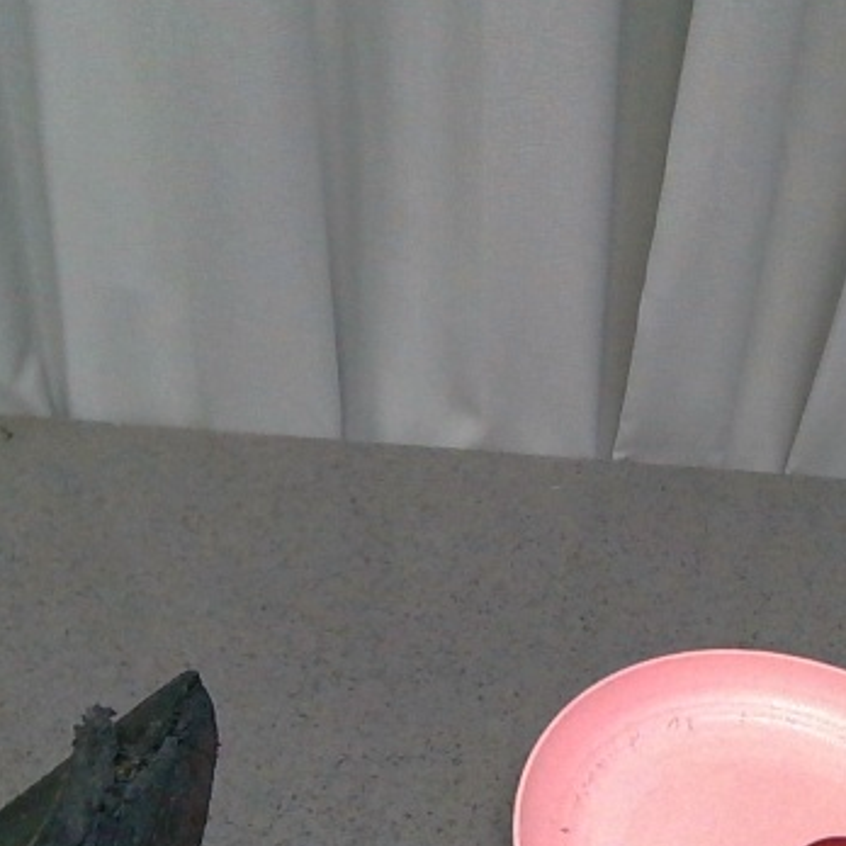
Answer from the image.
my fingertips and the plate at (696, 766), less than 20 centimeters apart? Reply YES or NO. NO
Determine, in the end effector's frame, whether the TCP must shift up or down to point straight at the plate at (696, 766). down
